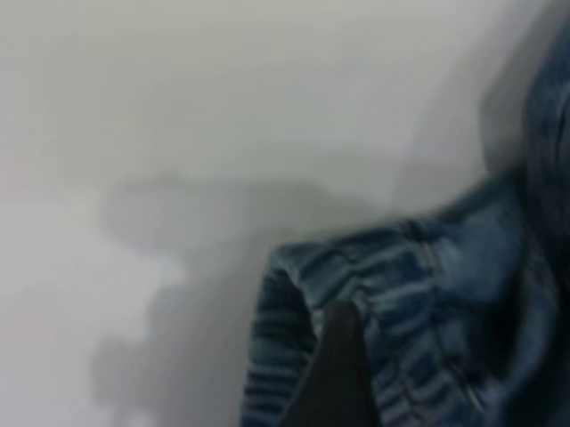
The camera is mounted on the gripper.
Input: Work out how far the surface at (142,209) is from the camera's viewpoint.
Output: The surface at (142,209) sits about 8.6 inches away.
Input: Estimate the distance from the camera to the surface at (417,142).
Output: 9.6 inches.
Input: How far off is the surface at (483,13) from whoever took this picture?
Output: That's 10.2 inches.
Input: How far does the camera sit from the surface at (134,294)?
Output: I'd estimate 8.5 inches.
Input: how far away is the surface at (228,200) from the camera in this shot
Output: The surface at (228,200) sits about 8.9 inches away.
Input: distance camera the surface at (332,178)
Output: 9.3 inches from the camera.
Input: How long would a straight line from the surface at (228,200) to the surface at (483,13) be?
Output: I get 5.9 inches.
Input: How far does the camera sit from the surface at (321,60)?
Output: Maybe 9.4 inches.
